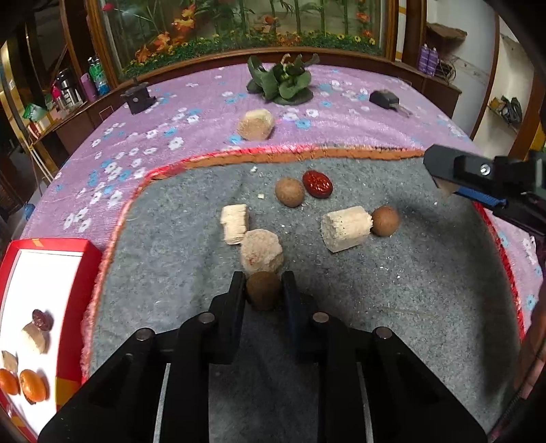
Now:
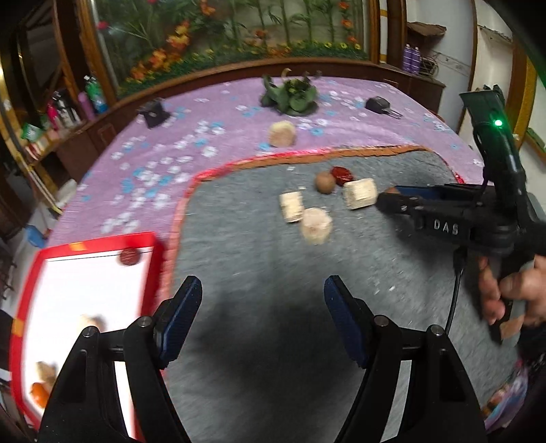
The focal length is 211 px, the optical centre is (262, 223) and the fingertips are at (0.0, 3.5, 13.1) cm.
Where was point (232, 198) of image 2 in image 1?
[175, 204]
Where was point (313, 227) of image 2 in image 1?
[254, 259]
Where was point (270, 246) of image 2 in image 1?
[199, 274]
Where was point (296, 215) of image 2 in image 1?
[236, 237]
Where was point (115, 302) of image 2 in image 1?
[58, 305]
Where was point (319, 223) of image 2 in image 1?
[263, 254]
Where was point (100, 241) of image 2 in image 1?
[50, 240]
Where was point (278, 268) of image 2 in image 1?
[203, 306]
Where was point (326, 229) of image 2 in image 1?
[271, 264]
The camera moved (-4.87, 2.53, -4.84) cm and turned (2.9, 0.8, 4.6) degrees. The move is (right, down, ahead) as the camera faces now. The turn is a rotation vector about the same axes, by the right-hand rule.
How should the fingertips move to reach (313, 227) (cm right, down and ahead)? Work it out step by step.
In image 1: (254, 259)
Lens distortion: small
Without the rotation = (254, 259) rotated by (-2.9, -0.8, -4.6) degrees = (254, 271)
Shift in x = 254 − 313 = -59 px
Pixels from centre = 254 − 262 = -8 px
Depth = (focal length × move right − pixels from centre × move ahead) / shift = (211 × (-4.87) − (-8) × (-4.84)) / (-59) = (-1027.57 − 38.72) / (-59) = -1066.29 / (-59) = 18.1 cm
Right of the camera = (x − centre x) × depth / focal length = (313 − 262) × 18.1 / 211 = 4.4 cm
Down from the camera = (y − centre y) × depth / focal length = (227 − 223) × 18.1 / 211 = 0.3 cm
From the fingertips = (right, down, depth) − fingertips = (4.4, 0.3, 18.1) − (0.0, 3.5, 13.1) = (4.4, -3.2, 5.0) cm
Would closing now pinch that exact spot? no
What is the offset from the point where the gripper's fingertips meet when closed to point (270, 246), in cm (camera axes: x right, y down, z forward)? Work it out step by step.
In image 1: (199, 274)
Lens distortion: small
Without the rotation = (199, 274) rotated by (-2.9, -0.8, -4.6) degrees = (200, 291)
Shift in x = 200 − 270 = -70 px
Pixels from centre = 200 − 262 = -62 px
Depth = (focal length × move right − pixels from centre × move ahead) / shift = (211 × (-4.87) − (-62) × (-4.84)) / (-70) = (-1027.57 − 300.08) / (-70) = -1327.65 / (-70) = 19.0 cm
Right of the camera = (x − centre x) × depth / focal length = (270 − 262) × 19.0 / 211 = 0.7 cm
Down from the camera = (y − centre y) × depth / focal length = (246 − 223) × 19.0 / 211 = 2.1 cm
From the fingertips = (right, down, depth) − fingertips = (0.7, 2.1, 19.0) − (0.0, 3.5, 13.1) = (0.7, -1.4, 5.9) cm
Would closing now pinch that exact spot? no
